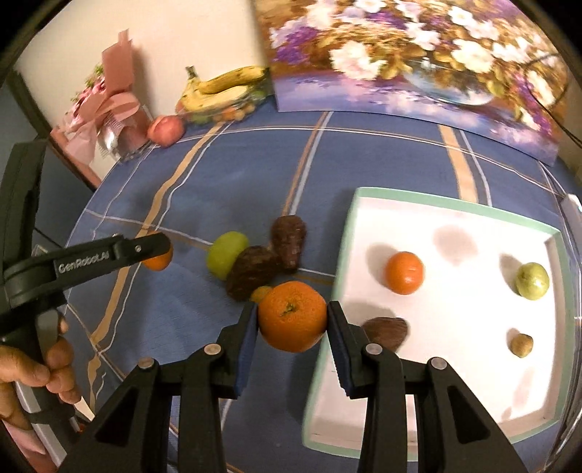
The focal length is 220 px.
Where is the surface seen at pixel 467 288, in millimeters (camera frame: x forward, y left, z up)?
(159, -168, -37)

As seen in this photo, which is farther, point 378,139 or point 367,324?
point 378,139

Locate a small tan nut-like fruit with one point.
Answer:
[520, 344]

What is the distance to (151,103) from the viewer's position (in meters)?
0.483

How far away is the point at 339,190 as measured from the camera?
0.799 feet

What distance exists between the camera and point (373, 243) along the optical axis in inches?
8.06

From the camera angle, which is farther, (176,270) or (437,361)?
(176,270)

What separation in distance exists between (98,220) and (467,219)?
2.189ft

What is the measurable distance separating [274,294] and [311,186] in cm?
17.6

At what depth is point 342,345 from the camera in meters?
0.084

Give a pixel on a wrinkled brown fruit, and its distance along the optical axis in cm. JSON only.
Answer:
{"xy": [385, 331], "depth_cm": 14.0}

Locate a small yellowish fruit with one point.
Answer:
(261, 292)

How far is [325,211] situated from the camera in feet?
0.775

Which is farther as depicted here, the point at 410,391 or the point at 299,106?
the point at 299,106

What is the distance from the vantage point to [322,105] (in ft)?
1.091

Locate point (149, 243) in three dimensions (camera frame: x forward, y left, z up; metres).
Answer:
(0.150, 0.110, 0.005)

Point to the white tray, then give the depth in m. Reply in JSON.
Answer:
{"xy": [470, 340], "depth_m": 0.138}

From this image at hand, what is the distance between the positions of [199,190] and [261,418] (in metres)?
0.301

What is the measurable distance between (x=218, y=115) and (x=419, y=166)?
39.6cm

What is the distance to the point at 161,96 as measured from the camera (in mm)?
460

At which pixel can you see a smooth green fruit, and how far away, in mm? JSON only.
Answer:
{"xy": [227, 254], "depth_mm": 204}

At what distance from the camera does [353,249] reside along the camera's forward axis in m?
0.206

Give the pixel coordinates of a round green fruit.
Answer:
(531, 281)
